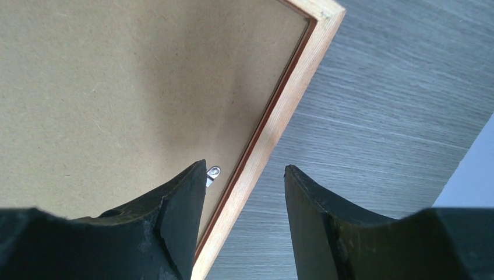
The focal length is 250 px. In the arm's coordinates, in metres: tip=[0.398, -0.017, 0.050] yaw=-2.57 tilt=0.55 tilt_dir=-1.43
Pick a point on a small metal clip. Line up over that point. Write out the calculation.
Small metal clip: at (213, 172)
Where the gripper would land: (232, 146)
Error right in the image ~ -0.014 m
Error up in the image ~ -0.018 m
Image right, in the arm's axes = (cos(yaw), sin(yaw)) = (cos(-2.57), sin(-2.57)) = (-0.841, -0.541)
Image up, in the arm's axes = (-sin(yaw), cos(yaw)) = (0.541, -0.841)
Move = error right * image right + error up * image up = -0.014 * (-0.841, -0.541) + (-0.018) * (0.541, -0.841) = (0.002, 0.023) m
New position = tip + move = (0.398, -0.017) + (0.002, 0.023) = (0.400, 0.006) m
Length of the move = sqrt(0.002**2 + 0.023**2) = 0.023 m
Already lined up (within 0.02 m)? 0.023 >= 0.02, so no
